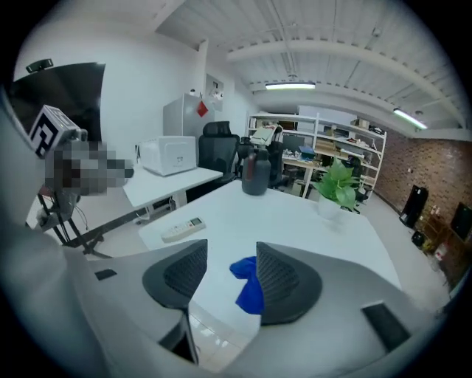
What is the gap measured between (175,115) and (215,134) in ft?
1.779

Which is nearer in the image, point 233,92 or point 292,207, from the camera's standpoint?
point 292,207

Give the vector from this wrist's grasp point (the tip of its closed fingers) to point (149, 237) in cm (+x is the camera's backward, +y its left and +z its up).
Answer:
(-14.7, 23.2, -9.1)

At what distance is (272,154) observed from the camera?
1523 mm

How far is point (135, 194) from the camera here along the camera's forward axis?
0.435 metres

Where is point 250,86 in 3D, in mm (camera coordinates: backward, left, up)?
(-2821, -519, 3228)

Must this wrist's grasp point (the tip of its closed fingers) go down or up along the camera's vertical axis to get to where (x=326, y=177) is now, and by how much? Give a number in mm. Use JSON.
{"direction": "up", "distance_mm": 93}

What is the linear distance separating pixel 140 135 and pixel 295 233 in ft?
5.868

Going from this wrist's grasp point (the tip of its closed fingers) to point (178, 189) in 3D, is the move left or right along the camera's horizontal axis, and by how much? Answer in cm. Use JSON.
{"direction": "left", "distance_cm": 27.3}

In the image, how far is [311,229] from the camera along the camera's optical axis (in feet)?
1.055

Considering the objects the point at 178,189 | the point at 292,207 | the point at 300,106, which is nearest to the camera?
the point at 292,207

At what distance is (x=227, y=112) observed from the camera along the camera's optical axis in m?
2.103

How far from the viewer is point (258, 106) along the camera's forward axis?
3.622m

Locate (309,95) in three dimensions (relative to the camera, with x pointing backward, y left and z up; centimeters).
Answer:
(-236.8, -226.0, 272.2)

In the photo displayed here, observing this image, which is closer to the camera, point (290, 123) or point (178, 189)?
point (178, 189)

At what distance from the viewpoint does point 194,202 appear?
0.450 meters

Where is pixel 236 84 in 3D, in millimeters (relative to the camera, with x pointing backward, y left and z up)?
(-2318, -59, 2694)

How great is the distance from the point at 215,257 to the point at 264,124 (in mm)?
3938

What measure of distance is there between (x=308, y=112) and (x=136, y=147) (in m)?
4.922

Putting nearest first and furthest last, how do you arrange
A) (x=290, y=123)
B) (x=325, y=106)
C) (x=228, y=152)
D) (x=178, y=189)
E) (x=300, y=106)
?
(x=178, y=189)
(x=228, y=152)
(x=325, y=106)
(x=300, y=106)
(x=290, y=123)

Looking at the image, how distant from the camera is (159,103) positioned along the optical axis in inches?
45.41

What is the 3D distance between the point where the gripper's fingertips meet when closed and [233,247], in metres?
0.186

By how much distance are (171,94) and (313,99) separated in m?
3.671

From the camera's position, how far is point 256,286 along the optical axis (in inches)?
6.52

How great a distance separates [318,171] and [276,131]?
2.603 metres

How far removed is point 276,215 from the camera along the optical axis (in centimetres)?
40.0

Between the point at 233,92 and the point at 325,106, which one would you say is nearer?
the point at 233,92
